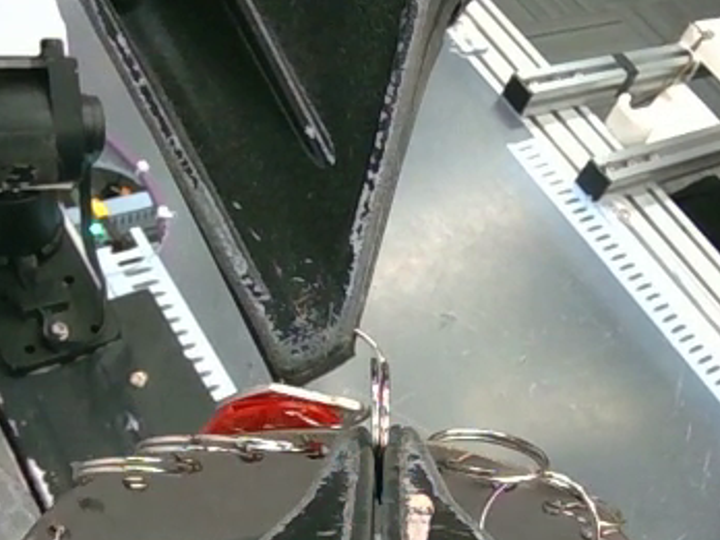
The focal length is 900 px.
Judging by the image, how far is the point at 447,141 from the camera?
2.523ft

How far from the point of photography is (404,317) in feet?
2.064

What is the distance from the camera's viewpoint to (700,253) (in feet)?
2.534

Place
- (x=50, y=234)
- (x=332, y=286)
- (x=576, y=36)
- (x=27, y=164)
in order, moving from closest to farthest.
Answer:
(x=332, y=286)
(x=27, y=164)
(x=50, y=234)
(x=576, y=36)

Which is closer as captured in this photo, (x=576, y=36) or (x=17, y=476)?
(x=17, y=476)

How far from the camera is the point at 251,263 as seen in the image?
0.150m

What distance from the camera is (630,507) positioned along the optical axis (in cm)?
57.8

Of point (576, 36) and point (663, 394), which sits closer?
point (663, 394)

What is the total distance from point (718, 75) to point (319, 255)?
88.2 cm

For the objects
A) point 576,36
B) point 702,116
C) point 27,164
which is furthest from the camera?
point 576,36

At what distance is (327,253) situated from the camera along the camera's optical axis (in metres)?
0.151

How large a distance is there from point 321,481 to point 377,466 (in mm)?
12

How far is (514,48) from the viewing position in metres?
0.889

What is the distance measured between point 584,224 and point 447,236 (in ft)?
0.442

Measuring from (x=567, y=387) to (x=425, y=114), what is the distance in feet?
0.914

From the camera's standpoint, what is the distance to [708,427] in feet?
2.119

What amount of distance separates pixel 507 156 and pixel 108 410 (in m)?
0.419

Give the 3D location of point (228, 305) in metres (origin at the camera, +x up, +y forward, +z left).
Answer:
(-0.024, 0.591, 0.086)

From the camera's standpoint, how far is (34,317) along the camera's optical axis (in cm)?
53.2

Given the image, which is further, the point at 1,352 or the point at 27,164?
the point at 1,352

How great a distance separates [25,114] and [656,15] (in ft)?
8.742

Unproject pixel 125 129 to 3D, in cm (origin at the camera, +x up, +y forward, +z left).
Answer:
(10.2, 66.9, 17.1)

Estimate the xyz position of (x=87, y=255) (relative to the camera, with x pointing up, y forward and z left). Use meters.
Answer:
(0.008, 0.570, 0.170)
